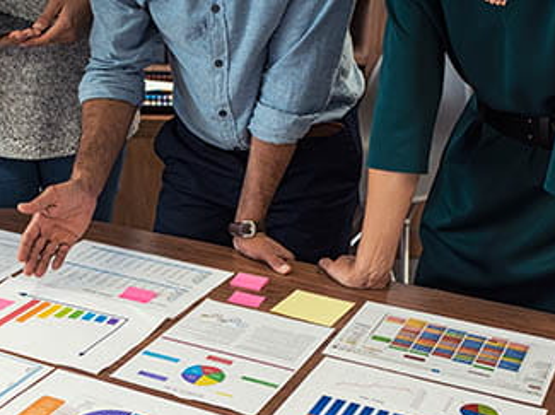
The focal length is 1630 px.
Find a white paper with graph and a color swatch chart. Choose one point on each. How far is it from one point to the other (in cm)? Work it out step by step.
White paper with graph: pixel (226, 356), depth ≈ 231.2 cm
Color swatch chart: pixel (449, 350), depth ≈ 233.9 cm
Gap across the image ≈ 32.4 cm
Depth gap = 233.9 − 231.2 = 2.7 cm
Straight-line distance = √(gap across the image² + depth gap²) = √(32.4² + 2.7²) = 32.5 cm
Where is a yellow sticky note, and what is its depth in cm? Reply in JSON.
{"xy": [313, 308], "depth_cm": 248.0}
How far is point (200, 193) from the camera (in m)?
2.918
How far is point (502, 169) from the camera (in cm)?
255.9
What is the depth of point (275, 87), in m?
2.733
